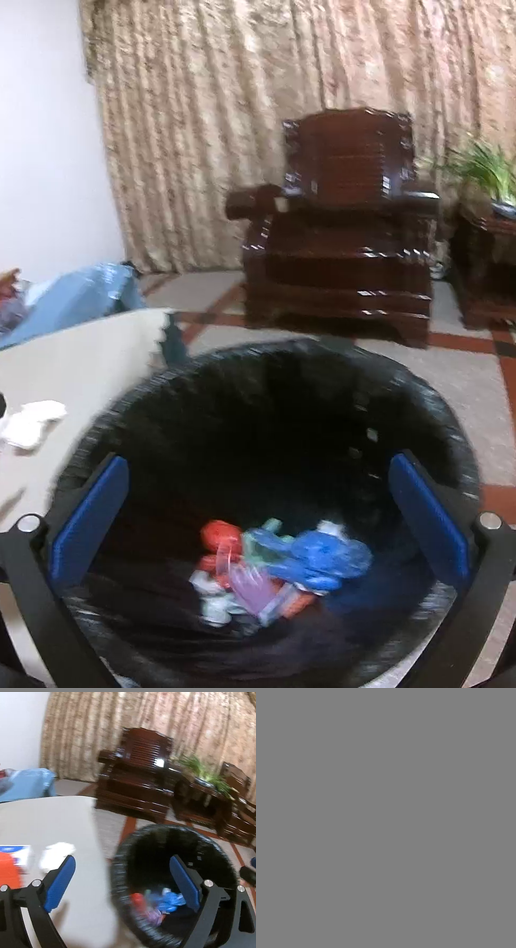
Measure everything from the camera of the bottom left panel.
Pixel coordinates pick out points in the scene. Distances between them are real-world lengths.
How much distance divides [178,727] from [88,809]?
6.220 ft

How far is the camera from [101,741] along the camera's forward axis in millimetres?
1755

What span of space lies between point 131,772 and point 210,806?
1309mm

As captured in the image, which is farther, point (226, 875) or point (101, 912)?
point (226, 875)

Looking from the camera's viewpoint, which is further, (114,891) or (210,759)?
(210,759)

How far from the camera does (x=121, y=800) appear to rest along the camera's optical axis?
4.244ft

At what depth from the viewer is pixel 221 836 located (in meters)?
1.36

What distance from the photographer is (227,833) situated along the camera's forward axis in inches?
52.11

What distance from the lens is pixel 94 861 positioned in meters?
0.26

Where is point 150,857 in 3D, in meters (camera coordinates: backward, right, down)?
(-0.356, 0.066, 0.107)

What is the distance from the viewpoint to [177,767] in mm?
1126

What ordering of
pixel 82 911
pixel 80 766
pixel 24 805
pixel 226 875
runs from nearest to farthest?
pixel 82 911, pixel 226 875, pixel 24 805, pixel 80 766

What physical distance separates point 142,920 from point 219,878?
29.2cm

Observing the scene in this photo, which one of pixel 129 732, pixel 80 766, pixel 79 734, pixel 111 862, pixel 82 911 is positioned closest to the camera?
pixel 82 911

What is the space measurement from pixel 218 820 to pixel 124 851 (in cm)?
172.4

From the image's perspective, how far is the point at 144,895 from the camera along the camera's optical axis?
0.38 meters

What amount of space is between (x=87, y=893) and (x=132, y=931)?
0.10m

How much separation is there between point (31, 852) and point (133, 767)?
163.7 centimetres

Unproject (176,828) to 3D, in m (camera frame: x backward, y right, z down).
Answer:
(-0.359, 0.141, 0.025)

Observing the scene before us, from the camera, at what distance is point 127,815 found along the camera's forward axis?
1410mm

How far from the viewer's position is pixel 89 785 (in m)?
1.96

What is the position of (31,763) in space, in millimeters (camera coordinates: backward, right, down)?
(-1680, -1700, -1017)

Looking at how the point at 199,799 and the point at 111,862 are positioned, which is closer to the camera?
the point at 111,862
